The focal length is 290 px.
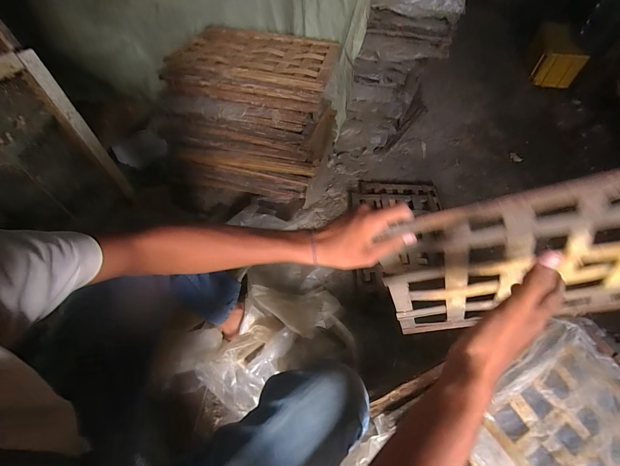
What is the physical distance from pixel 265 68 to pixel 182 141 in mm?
390

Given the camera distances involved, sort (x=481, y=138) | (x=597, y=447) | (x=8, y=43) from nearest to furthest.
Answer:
(x=597, y=447) → (x=8, y=43) → (x=481, y=138)

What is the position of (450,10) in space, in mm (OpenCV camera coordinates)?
(456, -721, 954)

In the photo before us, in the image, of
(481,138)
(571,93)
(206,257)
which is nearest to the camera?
(206,257)

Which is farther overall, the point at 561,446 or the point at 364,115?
the point at 364,115

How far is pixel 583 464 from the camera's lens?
1.660ft

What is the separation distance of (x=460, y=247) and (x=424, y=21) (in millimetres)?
955

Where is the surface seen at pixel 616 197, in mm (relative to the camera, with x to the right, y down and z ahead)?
(344, -40, 330)

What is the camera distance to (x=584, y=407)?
55.3 cm

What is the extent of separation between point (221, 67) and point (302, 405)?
981 millimetres

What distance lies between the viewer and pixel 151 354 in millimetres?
780

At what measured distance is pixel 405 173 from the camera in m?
1.340

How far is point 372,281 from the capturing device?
1010 millimetres

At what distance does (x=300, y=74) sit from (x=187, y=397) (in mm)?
1015

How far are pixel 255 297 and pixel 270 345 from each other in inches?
5.58

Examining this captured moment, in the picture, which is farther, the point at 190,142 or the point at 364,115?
the point at 364,115

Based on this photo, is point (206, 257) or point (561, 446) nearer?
point (206, 257)

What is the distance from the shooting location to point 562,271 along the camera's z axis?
1.443 ft

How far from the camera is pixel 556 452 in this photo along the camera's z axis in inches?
20.32

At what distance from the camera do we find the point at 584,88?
1685 mm

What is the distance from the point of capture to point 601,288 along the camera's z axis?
0.473 m

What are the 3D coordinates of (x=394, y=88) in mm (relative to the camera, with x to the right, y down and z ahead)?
(343, -586, 1199)

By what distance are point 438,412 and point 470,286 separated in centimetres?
25.5
